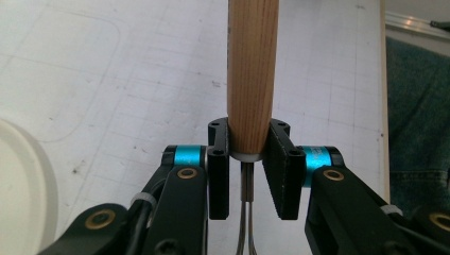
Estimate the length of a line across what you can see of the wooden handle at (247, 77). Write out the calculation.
Physical size ≈ 1.7 cm
Edges: (227, 77), (273, 77)
Size in pixels = 273 - 227 = 46 px
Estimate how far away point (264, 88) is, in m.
0.09
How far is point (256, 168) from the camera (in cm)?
19.9
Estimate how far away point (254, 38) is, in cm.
8.0
